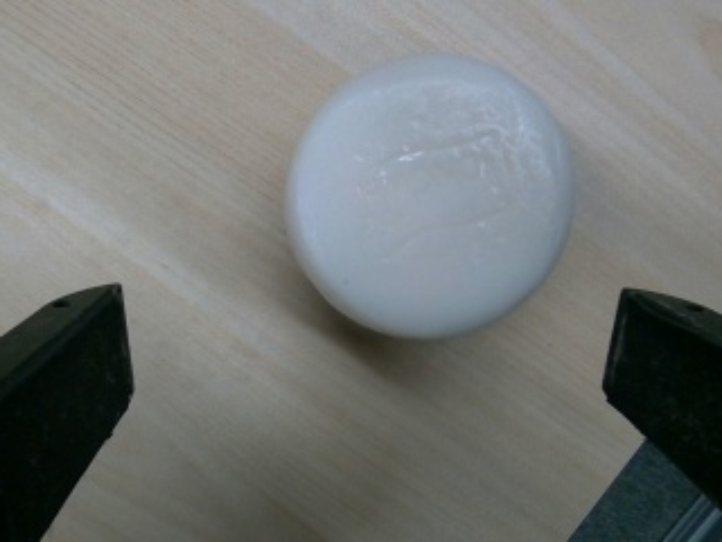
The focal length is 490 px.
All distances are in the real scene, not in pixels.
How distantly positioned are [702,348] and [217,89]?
0.419ft

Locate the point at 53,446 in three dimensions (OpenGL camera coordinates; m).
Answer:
(-0.044, -0.025, -0.066)

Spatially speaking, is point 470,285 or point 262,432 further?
point 262,432

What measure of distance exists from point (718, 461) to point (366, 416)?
90 millimetres

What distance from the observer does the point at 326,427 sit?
14.7cm

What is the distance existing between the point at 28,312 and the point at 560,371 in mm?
160

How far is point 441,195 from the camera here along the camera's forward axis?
106mm

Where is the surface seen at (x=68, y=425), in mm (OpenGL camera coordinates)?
(-44, -23, -70)

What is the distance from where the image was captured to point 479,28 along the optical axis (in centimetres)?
13.9

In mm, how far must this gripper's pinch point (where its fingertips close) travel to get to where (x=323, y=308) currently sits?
33

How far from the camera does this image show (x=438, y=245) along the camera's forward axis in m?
0.107

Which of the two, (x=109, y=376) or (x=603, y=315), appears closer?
(x=109, y=376)

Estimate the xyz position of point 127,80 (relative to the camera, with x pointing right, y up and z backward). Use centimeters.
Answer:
(-6.8, 5.6, -13.7)

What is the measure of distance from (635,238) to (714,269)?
0.024m

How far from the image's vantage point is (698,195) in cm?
14.5

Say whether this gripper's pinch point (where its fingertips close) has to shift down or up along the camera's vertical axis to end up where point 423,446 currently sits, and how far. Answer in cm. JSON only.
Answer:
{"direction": "down", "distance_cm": 4.6}

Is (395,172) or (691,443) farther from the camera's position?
(395,172)

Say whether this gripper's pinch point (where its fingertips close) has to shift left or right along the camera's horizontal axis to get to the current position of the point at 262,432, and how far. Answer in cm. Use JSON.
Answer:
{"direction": "left", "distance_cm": 3.0}

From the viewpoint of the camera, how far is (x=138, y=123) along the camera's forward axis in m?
0.138

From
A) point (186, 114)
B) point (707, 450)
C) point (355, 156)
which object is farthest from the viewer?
point (186, 114)

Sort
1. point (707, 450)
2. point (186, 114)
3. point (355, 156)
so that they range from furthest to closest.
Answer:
point (186, 114)
point (355, 156)
point (707, 450)

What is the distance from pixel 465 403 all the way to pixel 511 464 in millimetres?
23

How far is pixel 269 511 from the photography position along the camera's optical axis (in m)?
0.148

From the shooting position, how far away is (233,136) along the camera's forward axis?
13.9 centimetres

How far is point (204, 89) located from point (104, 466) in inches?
4.65

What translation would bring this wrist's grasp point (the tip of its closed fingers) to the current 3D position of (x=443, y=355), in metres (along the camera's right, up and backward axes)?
(0.024, -0.018, -0.033)

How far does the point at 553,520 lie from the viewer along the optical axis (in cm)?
15.1
